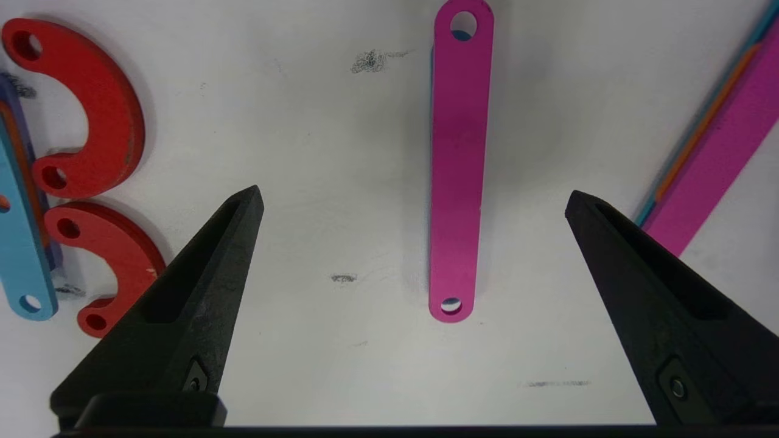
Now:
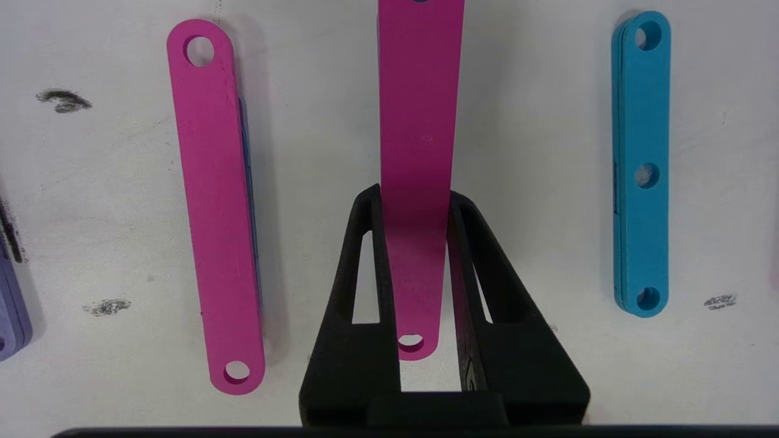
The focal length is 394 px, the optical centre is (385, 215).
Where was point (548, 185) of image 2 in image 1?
out of view
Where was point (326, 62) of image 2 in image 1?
out of view
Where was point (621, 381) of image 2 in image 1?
out of view
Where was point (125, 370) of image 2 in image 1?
out of view
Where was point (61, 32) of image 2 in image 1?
out of view
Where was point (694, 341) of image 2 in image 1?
out of view
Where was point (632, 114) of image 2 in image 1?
out of view
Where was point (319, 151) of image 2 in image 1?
out of view
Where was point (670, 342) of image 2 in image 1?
out of view
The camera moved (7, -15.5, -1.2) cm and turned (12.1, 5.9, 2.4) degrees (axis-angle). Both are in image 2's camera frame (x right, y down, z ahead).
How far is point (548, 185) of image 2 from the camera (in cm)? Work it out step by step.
Match in image 1: out of view, so can't triangulate
Depth by eye: about 15.6 cm
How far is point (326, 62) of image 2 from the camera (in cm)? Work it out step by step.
Match in image 1: out of view, so can't triangulate
Depth by eye: about 14.0 cm
